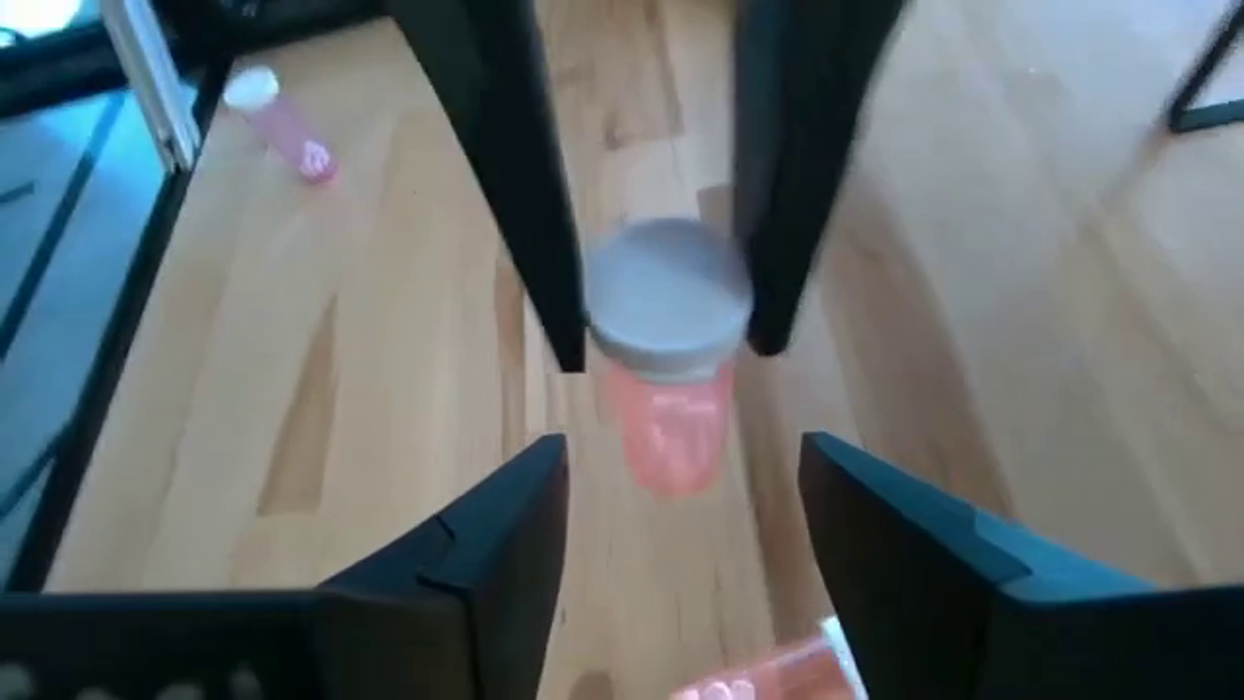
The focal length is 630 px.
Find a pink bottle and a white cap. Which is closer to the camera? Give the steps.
Pink bottle: at (257, 100), depth ≈ 31.9 cm
White cap: at (667, 284), depth ≈ 8.3 cm
Comparison: 8.3 < 31.9
Closer: white cap
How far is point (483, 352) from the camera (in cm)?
28.6
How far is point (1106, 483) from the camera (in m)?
0.21
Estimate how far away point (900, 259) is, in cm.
26.5
